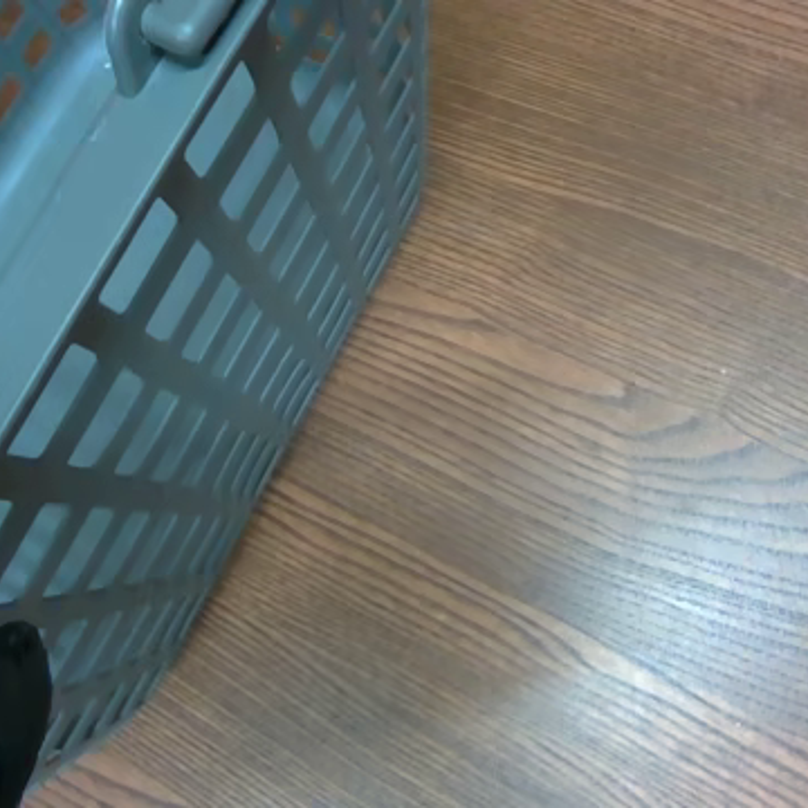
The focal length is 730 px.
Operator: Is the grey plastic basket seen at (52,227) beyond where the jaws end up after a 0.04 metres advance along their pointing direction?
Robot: Yes.
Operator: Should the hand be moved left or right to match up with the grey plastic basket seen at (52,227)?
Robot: left
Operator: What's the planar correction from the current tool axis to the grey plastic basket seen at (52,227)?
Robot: Left by 0.065 metres, up by 0.044 metres.
